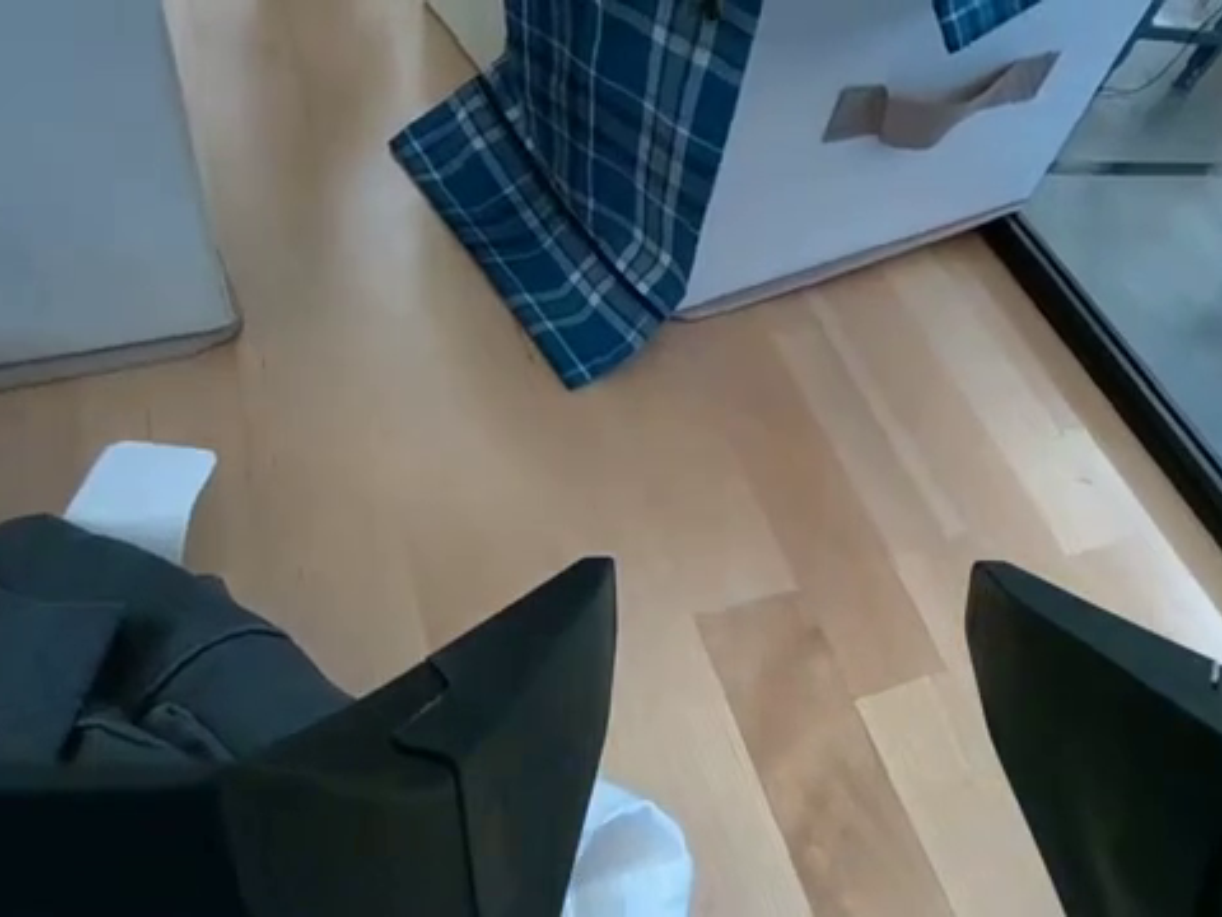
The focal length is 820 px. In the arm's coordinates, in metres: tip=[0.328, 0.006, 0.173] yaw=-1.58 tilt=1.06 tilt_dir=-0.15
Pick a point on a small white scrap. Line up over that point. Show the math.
Small white scrap: pixel (141, 485)
Going straight down, the gripper lands at: (611, 887)
Offset right in the image ≈ -0.168 m
Offset up in the image ≈ 0.107 m
Image right, in the arm's axes = (cos(yaw), sin(yaw)) = (cos(-1.58), sin(-1.58)) = (-0.009, -1.000)
Image up, in the arm's axes = (-sin(yaw), cos(yaw)) = (1.000, -0.009)
Move = offset right × image right + offset up × image up = -0.168 × (-0.009, -1.000) + 0.107 × (1.000, -0.009) = (0.109, 0.167) m
New position = tip + move = (0.328, 0.006) + (0.109, 0.167) = (0.437, 0.173) m
Length of the move = √(0.109² + 0.167²) = 0.199 m
Lined up already (within 0.02 m)? 0.199 ≥ 0.02, so no
